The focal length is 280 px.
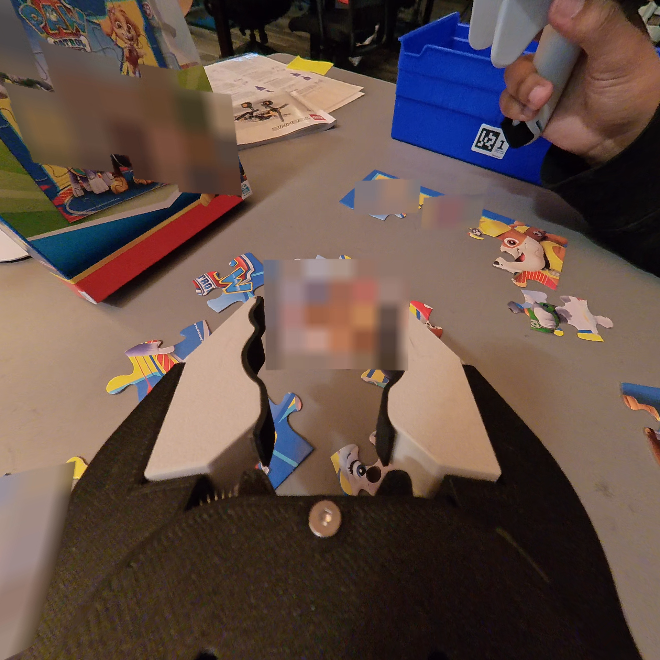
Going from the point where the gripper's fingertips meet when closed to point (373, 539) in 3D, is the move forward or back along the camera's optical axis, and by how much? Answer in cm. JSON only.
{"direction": "back", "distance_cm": 10.5}

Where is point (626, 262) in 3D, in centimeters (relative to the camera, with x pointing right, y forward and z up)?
(29.9, 28.0, 6.8)

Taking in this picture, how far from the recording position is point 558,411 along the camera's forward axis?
0.627 ft

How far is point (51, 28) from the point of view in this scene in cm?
15.3

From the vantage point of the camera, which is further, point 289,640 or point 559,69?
point 559,69

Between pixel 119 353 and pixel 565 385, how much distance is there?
0.323 meters

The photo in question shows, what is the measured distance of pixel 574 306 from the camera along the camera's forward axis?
0.244 meters

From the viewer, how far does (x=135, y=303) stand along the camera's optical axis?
22.3cm

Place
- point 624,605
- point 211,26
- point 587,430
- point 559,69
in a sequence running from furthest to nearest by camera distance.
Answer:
point 211,26 > point 559,69 > point 587,430 > point 624,605

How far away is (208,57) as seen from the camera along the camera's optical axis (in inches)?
97.41

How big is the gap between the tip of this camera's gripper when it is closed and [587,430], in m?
0.192

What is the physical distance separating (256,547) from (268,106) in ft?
1.766

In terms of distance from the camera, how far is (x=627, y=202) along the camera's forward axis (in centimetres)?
24.1

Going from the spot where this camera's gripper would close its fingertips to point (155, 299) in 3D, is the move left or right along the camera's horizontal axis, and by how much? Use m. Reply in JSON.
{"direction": "left", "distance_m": 0.142}

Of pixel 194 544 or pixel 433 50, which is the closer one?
pixel 194 544

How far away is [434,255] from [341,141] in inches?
9.57

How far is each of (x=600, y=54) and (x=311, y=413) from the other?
300 mm

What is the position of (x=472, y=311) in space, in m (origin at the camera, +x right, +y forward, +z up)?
(0.121, 0.235, 0.016)

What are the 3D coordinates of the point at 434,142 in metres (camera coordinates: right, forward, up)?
(0.143, 0.378, 0.256)

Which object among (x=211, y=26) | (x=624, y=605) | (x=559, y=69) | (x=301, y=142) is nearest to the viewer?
(x=624, y=605)

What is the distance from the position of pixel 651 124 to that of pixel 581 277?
0.389 feet

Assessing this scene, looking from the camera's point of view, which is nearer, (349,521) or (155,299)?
(349,521)

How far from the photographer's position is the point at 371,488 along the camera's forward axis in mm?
160

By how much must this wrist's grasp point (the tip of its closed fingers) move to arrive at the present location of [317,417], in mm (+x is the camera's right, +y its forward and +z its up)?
(-8, 28, -72)

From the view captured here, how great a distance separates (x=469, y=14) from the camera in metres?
3.452

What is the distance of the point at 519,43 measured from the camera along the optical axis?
18.4 centimetres

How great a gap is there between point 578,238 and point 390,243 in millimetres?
208
